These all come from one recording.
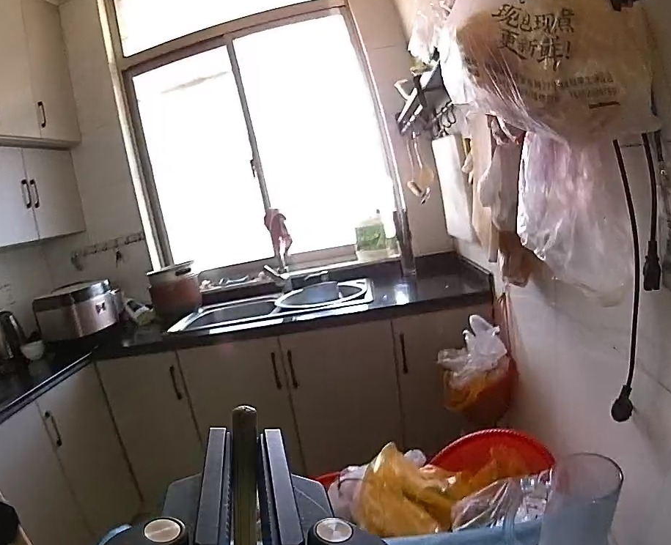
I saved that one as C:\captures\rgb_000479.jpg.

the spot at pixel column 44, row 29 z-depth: 1.64 m
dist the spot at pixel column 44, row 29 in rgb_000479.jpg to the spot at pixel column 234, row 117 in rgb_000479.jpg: 1.09 m
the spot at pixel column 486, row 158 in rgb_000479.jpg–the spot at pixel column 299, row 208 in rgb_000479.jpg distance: 1.19 m
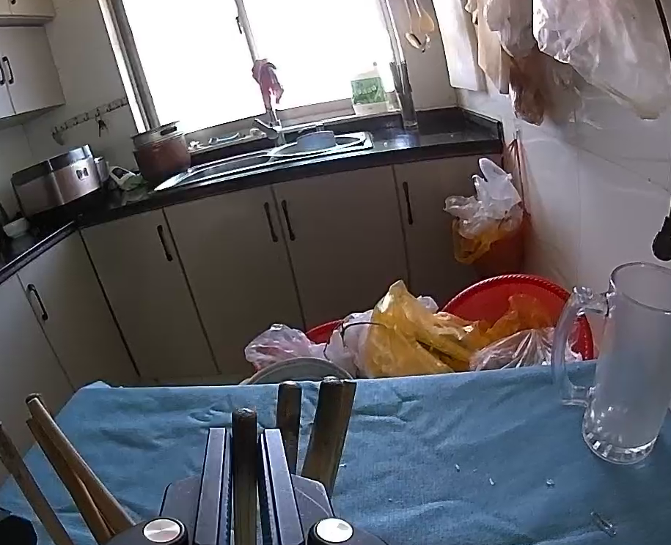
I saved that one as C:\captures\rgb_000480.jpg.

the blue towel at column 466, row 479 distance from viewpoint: 0.34 m
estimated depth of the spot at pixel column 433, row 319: 0.81 m
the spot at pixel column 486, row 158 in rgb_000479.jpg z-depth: 0.95 m
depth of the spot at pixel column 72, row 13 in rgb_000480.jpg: 1.55 m
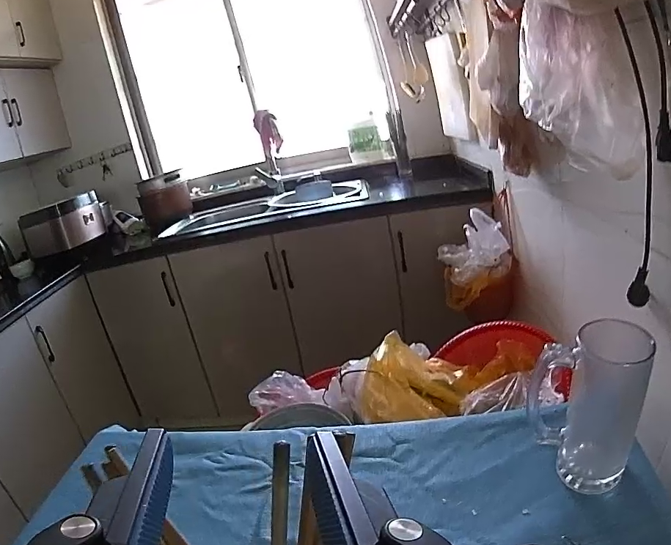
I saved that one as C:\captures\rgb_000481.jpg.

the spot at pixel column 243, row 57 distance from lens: 1.81 m
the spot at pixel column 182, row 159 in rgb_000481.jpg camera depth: 1.99 m
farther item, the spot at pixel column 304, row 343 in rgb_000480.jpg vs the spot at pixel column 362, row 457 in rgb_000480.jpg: the spot at pixel column 304, row 343 in rgb_000480.jpg
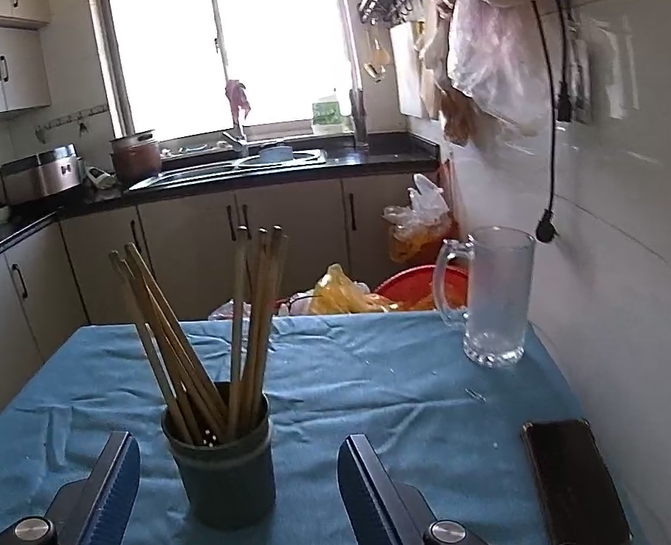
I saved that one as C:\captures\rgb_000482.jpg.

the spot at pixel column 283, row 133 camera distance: 2.06 m
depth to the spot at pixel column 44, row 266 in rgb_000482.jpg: 1.41 m
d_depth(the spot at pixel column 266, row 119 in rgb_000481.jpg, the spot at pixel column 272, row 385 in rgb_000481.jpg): 0.73 m
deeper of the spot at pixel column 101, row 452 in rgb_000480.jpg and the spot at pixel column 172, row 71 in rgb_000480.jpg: the spot at pixel column 172, row 71 in rgb_000480.jpg
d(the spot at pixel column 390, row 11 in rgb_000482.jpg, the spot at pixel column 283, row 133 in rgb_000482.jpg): 0.79 m
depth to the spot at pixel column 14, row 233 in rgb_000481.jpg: 1.72 m
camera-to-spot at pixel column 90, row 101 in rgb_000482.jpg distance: 1.85 m
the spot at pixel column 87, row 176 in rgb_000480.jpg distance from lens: 1.44 m
